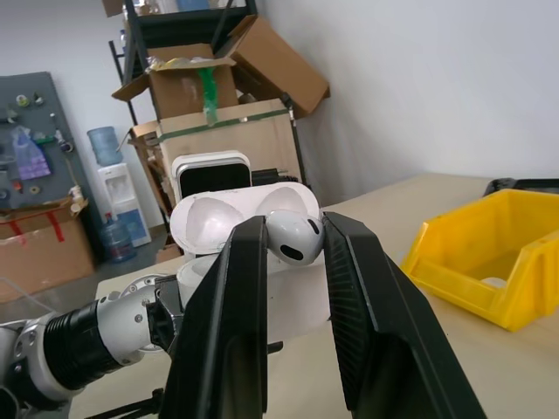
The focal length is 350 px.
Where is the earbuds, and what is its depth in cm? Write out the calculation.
Position in the image: (293, 238)
Edges: (294, 211), (294, 265)
Size in the image = 265 - 211 = 54 px
Real size ≈ 1.5 cm
Distance from the camera = focal length × real size / size in the image = 350 × 1.5 / 54 = 9.7 cm
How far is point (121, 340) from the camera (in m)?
0.233
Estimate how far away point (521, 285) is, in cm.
29.5
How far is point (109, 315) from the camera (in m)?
0.238
